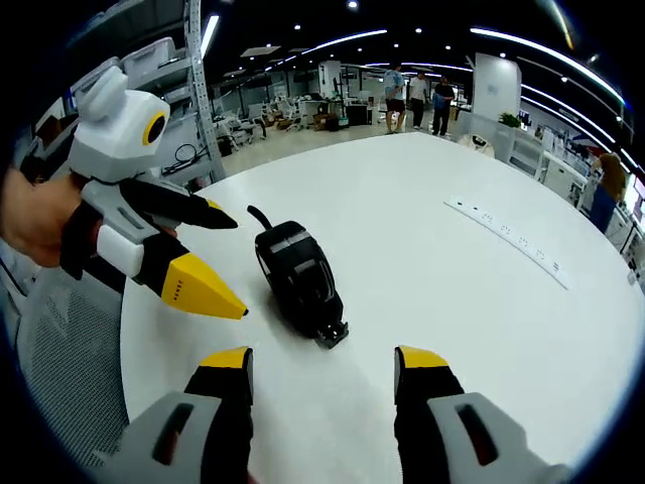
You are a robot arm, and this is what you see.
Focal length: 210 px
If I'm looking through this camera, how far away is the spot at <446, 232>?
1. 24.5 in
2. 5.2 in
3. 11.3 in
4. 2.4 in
3. 11.3 in
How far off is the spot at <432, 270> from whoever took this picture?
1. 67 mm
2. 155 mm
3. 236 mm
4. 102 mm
3. 236 mm
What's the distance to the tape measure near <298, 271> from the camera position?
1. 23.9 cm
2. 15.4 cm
2. 15.4 cm
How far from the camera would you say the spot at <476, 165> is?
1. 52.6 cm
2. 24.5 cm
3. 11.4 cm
1. 52.6 cm
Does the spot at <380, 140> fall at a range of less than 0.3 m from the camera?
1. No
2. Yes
1. No
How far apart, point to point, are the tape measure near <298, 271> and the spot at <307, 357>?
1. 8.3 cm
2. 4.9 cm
1. 8.3 cm
